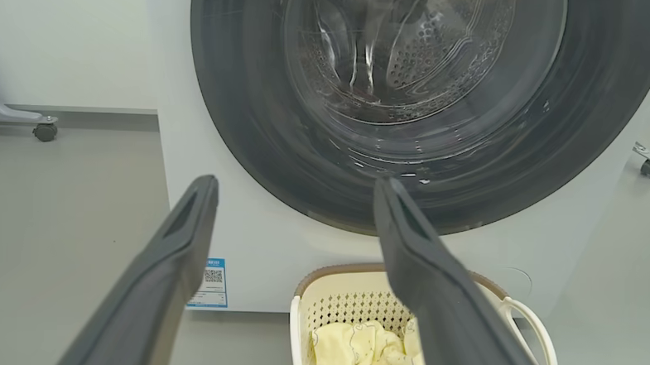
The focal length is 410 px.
Q: Is the separation between the basket at <345, 308> and the camera under 1.1 metres?
[A] No
[B] Yes
A: B
Q: From the camera's point of view, which is nearer: the point at <117, 96> or the door at <437, 21>?
[A] the point at <117, 96>
[B] the door at <437, 21>
A: B
Q: Which of the point at <228, 160> and the point at <23, 50> is the camera farther from?
[A] the point at <228, 160>
[B] the point at <23, 50>
A: B
Q: Tell me whether the point at <342, 59> is closer to the camera than the point at <142, 171>.
[A] No
[B] Yes
A: B
Q: Please compute the straight-line distance between the basket at <345, 308> and the door at <437, 21>.
[A] 0.873 metres
[B] 0.408 metres
A: B
Q: From where this photo was taken, how far away is the point at <604, 63>?
[A] 0.427 metres
[B] 0.282 metres
A: A
